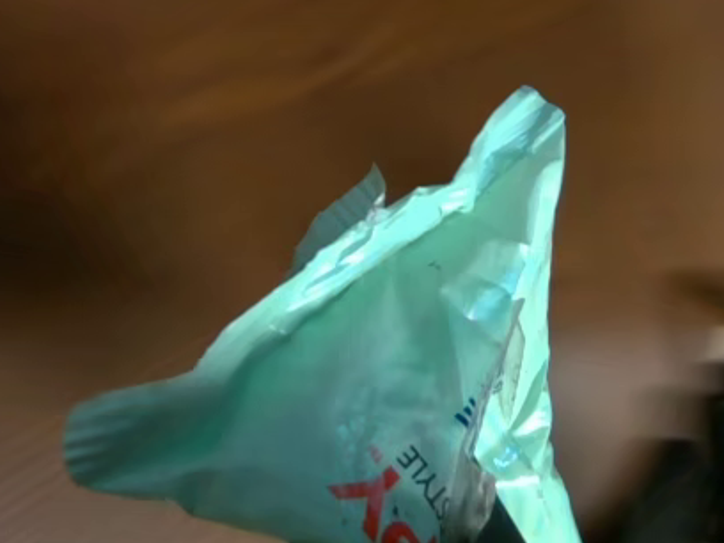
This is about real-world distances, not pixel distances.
Point (x=23, y=242) lies at a distance from point (x=274, y=416) of about 21.3 cm.
In the real scene, point (x=437, y=492) and point (x=47, y=485) are separated by 21.5 cm, point to point.
Looking through the camera, point (x=121, y=169) is about 27.5 cm away.
Along the camera's viewing axis, point (x=23, y=242) is 24.2 cm out.
Judging by eye, point (x=265, y=116) is 33.7 cm from the camera.
The distance of point (x=121, y=169) from point (x=323, y=109) is about 13.9 cm.
Judging by eye, point (x=323, y=109) is 36.8 cm from the camera.
